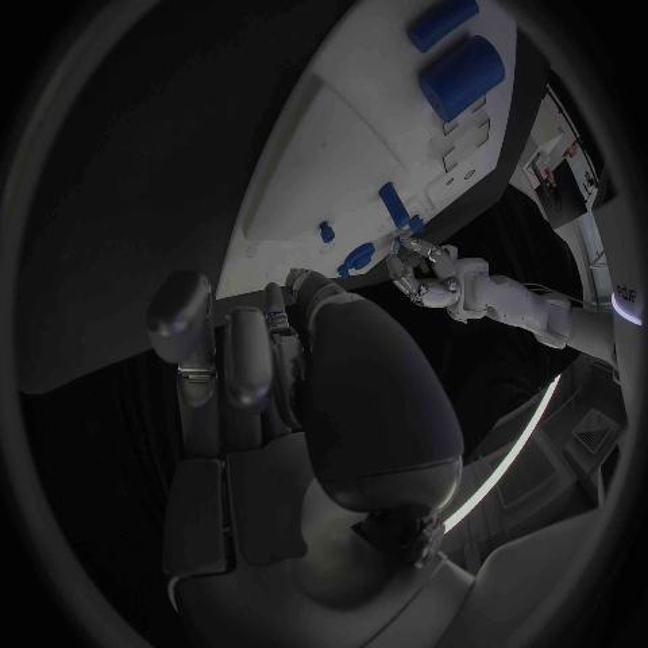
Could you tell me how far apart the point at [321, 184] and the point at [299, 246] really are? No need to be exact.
My estimate is 9 centimetres.
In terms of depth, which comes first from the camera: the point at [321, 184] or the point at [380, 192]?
the point at [321, 184]
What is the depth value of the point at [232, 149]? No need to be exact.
8 centimetres, roughly.
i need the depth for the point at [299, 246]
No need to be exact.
Depth: 21 centimetres.
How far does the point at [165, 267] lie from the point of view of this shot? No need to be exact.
Somewhere near 13 centimetres.
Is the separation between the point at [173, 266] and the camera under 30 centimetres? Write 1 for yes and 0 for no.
1
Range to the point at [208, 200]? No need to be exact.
Around 10 centimetres.
